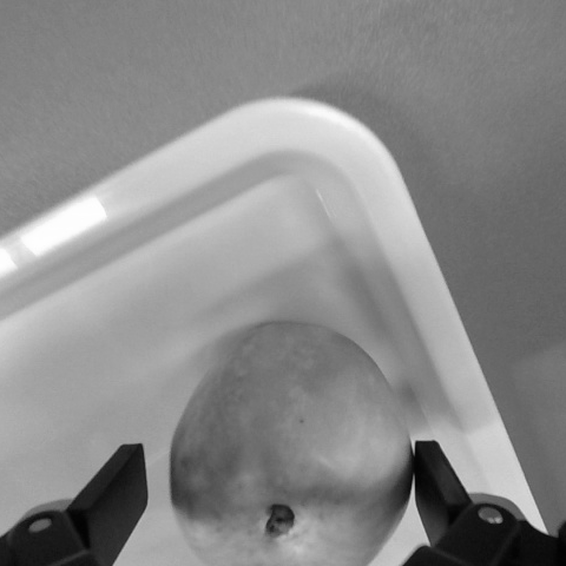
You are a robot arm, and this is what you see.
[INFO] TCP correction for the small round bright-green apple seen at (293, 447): Right 0.6 cm, then up 2.0 cm
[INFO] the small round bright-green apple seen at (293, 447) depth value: 12.5 cm
